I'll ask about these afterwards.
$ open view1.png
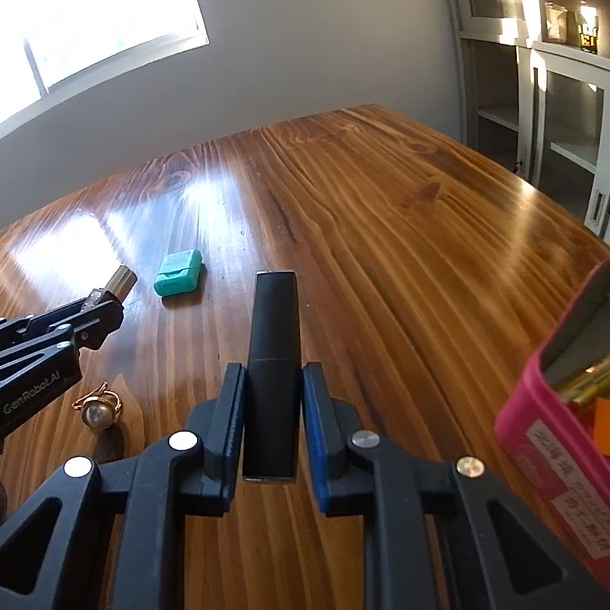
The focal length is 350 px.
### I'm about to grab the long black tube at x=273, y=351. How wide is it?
Approx. 1.9 cm

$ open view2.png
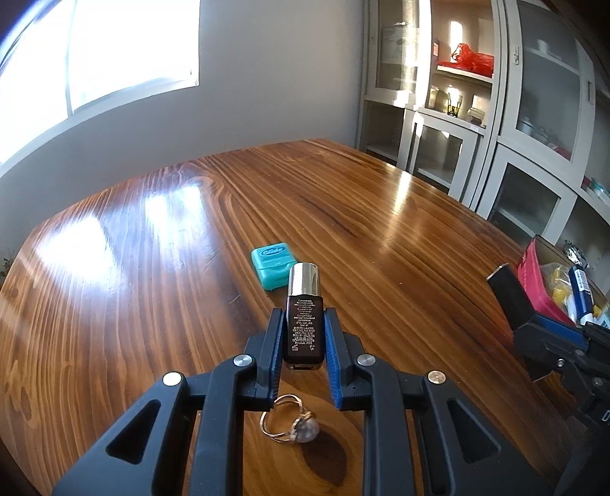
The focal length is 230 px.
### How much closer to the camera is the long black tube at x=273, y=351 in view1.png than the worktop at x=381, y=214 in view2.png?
21.8 cm

